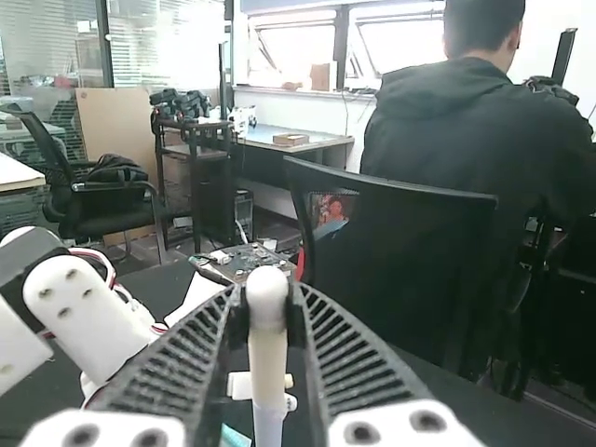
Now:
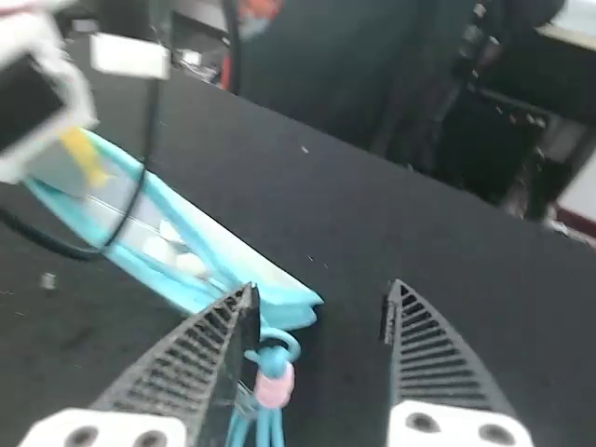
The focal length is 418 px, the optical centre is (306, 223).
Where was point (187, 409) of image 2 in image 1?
on the gripper
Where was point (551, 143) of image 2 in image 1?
out of view
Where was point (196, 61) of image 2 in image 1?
[274, 248]
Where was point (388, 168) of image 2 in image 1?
[461, 390]
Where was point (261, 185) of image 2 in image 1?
hidden
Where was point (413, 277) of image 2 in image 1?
out of view
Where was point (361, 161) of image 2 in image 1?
[433, 382]
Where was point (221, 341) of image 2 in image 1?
on the gripper
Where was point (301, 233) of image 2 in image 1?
out of view
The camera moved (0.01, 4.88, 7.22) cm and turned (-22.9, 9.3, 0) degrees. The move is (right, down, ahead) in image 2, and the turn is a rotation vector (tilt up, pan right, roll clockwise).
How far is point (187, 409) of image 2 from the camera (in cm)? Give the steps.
Same point in image 1: it moves with the camera, so can't triangulate
Depth ~ 8.7 cm
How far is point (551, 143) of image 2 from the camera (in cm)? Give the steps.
Same point in image 1: out of view, so can't triangulate
Depth ~ 156.6 cm
